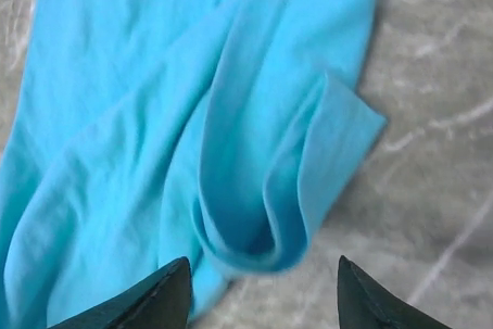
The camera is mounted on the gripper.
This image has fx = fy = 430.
the cloth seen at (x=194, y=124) offset from fingertips along pointing direction (m) = 0.090
left or right from the fingertips to the cloth = left
